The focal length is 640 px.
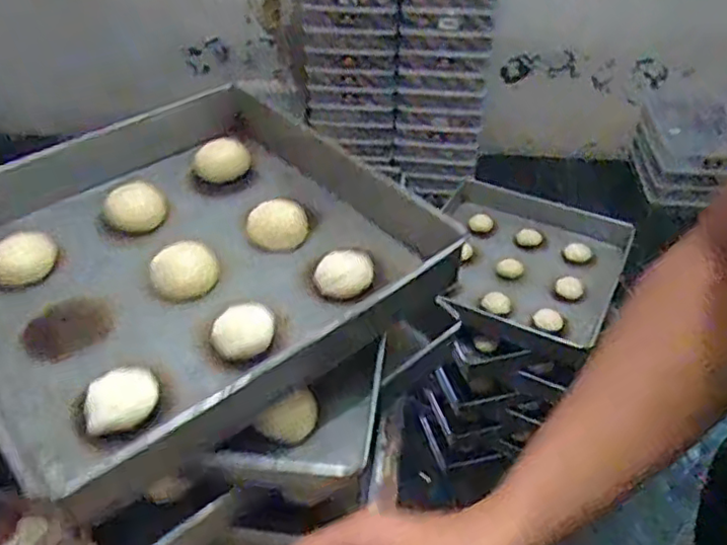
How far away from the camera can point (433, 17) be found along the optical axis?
203.8cm

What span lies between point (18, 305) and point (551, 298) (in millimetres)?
1075

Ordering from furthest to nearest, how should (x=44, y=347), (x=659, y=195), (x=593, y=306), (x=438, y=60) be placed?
(x=659, y=195) > (x=438, y=60) > (x=593, y=306) > (x=44, y=347)

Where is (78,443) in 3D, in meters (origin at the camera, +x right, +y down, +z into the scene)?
(-0.230, 0.138, 0.513)

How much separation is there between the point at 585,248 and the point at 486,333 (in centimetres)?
36.2

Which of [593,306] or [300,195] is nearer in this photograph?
[300,195]

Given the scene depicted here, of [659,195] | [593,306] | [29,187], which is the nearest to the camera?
[29,187]

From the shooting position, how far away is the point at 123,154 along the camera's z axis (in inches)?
31.07

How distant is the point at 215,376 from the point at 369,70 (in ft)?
6.38

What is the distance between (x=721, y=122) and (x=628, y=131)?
31.4 cm

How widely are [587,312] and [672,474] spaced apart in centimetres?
104.0

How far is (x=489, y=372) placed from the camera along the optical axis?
1340 millimetres

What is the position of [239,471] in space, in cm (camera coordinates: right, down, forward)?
(-9.9, 16.0, 51.4)

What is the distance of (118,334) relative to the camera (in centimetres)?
58.7

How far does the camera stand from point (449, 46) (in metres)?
2.09

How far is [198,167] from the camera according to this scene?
768 millimetres

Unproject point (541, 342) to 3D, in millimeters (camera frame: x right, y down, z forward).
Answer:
(369, 146, 1348)

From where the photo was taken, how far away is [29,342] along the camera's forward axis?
1.932 ft

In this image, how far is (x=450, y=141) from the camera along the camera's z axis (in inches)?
99.40

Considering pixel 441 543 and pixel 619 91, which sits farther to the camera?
pixel 619 91

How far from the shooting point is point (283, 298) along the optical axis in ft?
2.22

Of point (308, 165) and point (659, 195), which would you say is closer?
point (308, 165)

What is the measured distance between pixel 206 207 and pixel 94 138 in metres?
0.15
